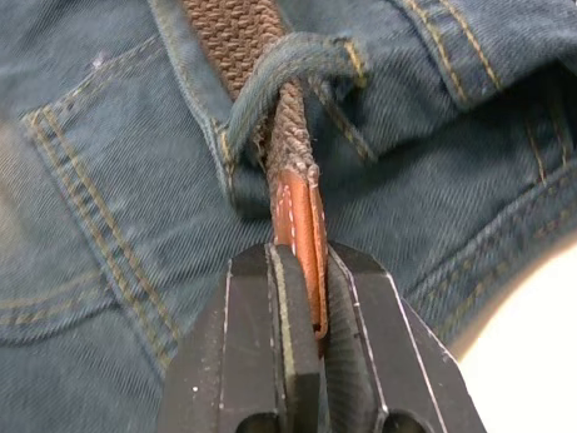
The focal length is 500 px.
Say which is nearer to the lens: the point at (98, 308) or the point at (0, 33). The point at (98, 308)
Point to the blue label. The camera can't see the blue label from here.
